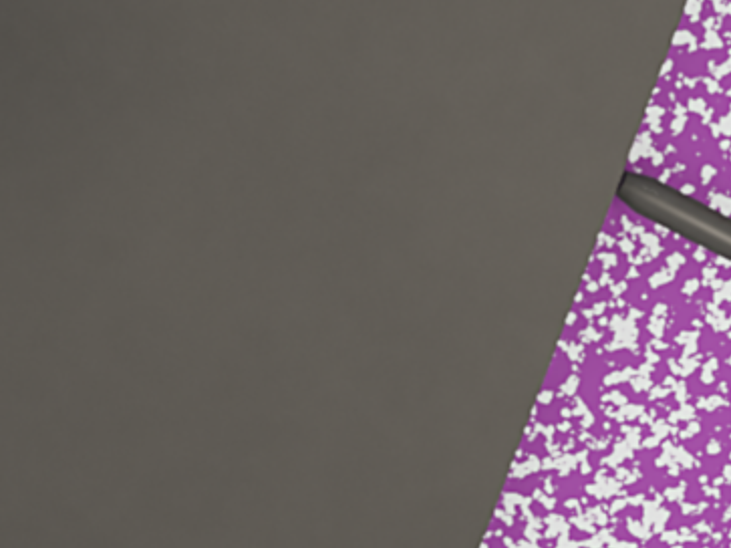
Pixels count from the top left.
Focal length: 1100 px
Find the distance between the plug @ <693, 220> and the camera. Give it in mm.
261 millimeters from the camera.

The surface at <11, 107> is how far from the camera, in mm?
It's roughly 240 millimeters from the lens.

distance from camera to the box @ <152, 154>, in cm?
I'd estimate 24.3 centimeters.

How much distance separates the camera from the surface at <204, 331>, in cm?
Somewhere near 25.9 centimeters.

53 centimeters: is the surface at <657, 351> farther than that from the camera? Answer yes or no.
No.

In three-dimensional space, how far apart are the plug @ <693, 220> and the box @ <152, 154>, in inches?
5.1 inches

